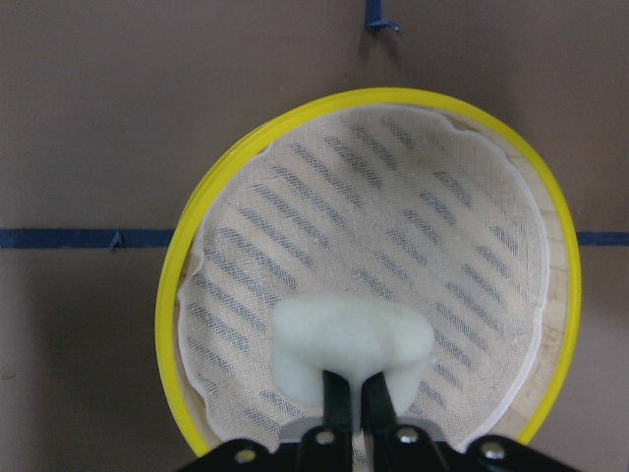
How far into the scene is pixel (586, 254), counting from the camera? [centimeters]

I'd say 32.1 centimeters.

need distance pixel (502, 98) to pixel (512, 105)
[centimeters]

Around 0.8 centimeters.

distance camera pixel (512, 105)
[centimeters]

Approximately 29.0 centimeters.

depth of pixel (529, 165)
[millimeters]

That's 241 millimeters.

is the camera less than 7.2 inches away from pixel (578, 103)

no

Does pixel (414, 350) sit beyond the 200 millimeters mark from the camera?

no

